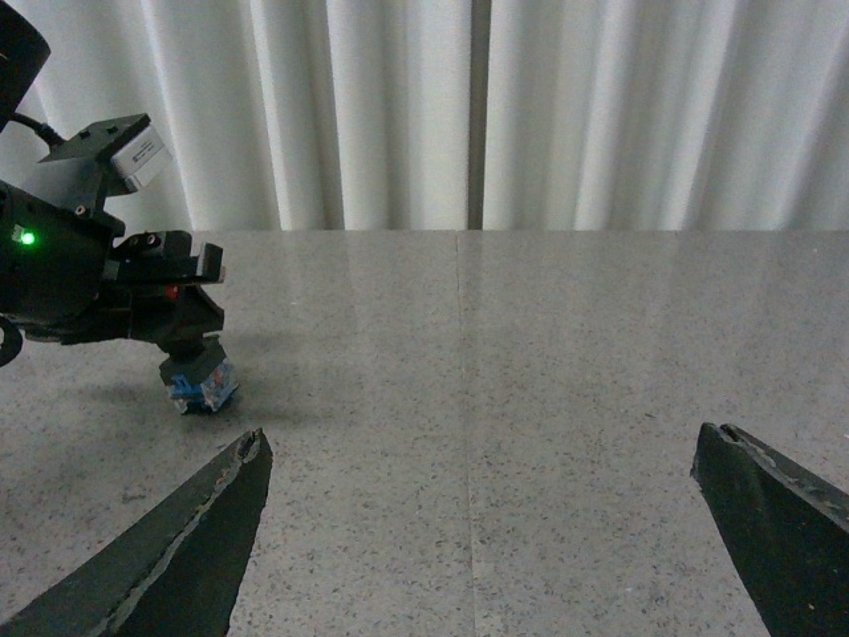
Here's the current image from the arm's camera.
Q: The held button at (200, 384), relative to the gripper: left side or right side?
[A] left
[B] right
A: A
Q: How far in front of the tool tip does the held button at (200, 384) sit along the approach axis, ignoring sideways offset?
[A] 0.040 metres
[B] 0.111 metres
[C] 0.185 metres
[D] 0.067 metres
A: C
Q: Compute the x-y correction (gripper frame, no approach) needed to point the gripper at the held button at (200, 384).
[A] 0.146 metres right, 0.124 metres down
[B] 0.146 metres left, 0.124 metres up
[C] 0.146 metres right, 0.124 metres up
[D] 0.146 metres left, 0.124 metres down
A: D
